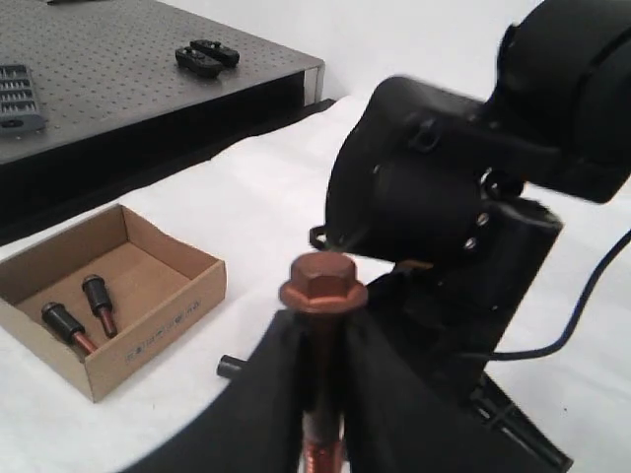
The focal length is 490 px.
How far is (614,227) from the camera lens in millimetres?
682

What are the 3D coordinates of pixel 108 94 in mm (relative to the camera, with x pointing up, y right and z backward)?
(182, -310, -733)

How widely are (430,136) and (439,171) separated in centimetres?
1.7

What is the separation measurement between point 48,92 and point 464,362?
27.71 inches

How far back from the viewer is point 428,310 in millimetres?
240

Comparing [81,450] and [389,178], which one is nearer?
[389,178]

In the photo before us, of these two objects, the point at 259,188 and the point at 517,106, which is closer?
the point at 517,106

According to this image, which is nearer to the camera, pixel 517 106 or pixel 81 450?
pixel 517 106

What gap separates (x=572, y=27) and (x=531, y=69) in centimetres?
2.1

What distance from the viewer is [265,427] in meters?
0.070

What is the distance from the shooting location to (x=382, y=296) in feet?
0.820

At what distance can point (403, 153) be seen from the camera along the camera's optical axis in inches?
7.71

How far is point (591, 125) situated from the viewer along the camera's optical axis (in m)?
0.196

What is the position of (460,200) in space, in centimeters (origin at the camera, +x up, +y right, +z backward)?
(0.6, 6.1, -20.7)

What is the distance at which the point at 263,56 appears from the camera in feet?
3.139

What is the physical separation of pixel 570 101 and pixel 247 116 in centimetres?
70.0

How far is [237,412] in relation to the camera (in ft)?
0.242
